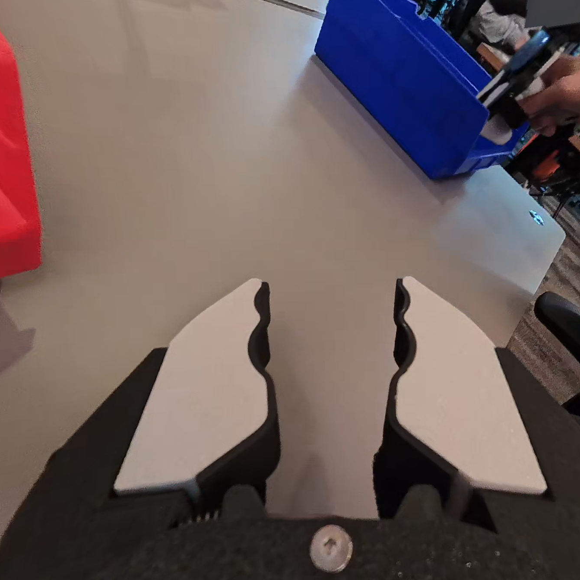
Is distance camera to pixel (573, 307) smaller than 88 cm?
yes

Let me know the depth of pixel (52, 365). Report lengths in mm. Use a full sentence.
Pixel (52, 365) sits 161 mm from the camera.

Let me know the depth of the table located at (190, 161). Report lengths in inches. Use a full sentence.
The distance from the camera to the table located at (190, 161) is 11 in.

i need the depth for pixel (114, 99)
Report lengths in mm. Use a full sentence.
From where the picture was taken, pixel (114, 99) is about 280 mm away.

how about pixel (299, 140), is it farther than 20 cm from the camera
yes

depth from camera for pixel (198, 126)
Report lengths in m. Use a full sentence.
Pixel (198, 126) is at a depth of 0.30 m.

